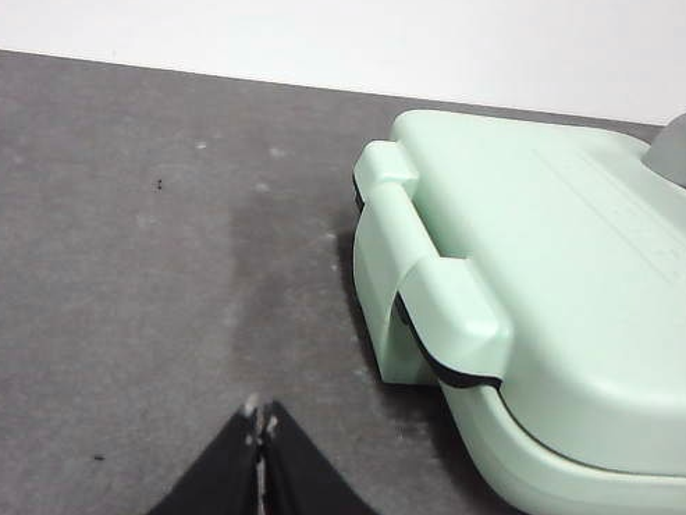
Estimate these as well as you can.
Question: How far must you still advance to be level with the griddle cover seen at 585,258? Round it. Tell me briefly.
Answer: 14 cm from the fingertips.

Question: How much lateral travel brings the tool tip in line with the griddle cover seen at 585,258? Round it. Tell me briefly.
Answer: Close to 13 cm right.

